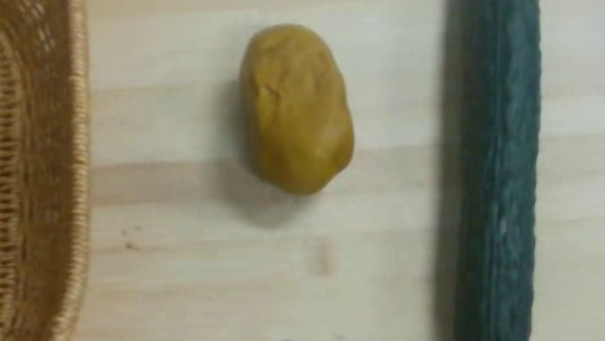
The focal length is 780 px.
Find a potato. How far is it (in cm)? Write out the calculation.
Location: (293, 90)
Opposite edges: (281, 24), (311, 193)
Apparent size = sqrt((311 - 281)^2 + (193 - 24)^2) = 172 px
Physical size: about 9.1 cm
Distance from the camera = focal length * physical size / apparent size = 780 * 9.1 / 172 = 41.3 cm
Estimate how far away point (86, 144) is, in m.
0.362
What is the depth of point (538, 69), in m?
0.430
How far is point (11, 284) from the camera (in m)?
0.413
